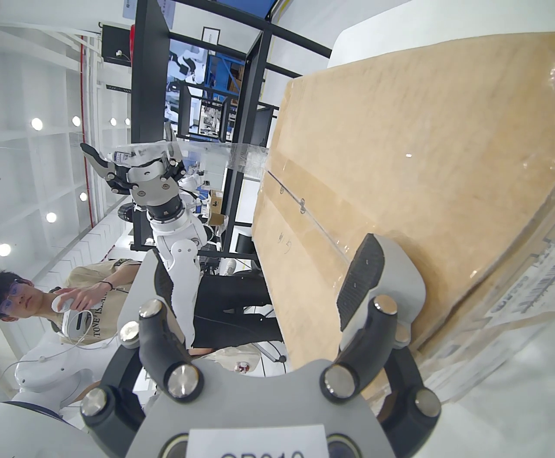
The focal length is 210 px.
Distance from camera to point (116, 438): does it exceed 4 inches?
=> no
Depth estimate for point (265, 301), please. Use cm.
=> 95.2 centimeters
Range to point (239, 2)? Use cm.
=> 263.4 centimeters
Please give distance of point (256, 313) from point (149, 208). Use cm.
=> 73.8 centimeters
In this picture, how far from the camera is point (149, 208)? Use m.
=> 0.368 meters
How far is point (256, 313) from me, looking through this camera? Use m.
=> 0.957 meters
